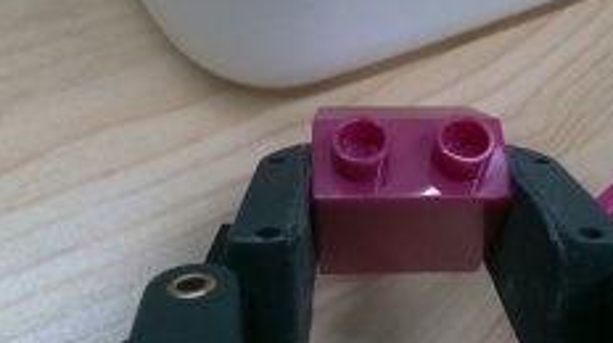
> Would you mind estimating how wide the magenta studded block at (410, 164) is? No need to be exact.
3 cm
